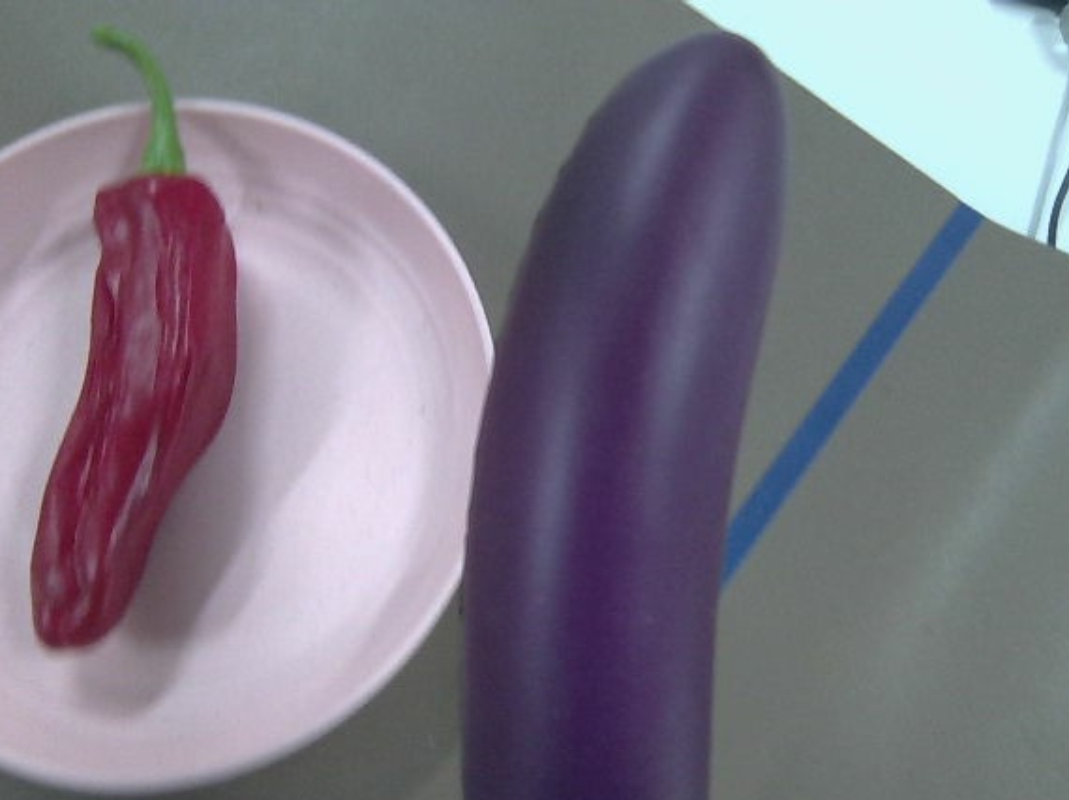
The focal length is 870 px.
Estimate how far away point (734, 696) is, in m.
0.271
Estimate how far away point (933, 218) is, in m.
0.309
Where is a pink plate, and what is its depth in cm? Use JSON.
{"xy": [357, 621], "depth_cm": 26.5}
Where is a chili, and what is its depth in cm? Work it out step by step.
Position in the image: (130, 413)
Edge pixels: (114, 628), (176, 113)
Apparent size = √((176 − 114)² + (628 − 113)²) = 519 px
Real size ≈ 16.2 cm
Depth = focal length × real size / apparent size = 870 × 16.2 / 519 = 27.2 cm
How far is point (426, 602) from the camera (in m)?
0.252
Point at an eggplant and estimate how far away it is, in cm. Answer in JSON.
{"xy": [619, 489], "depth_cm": 15.1}
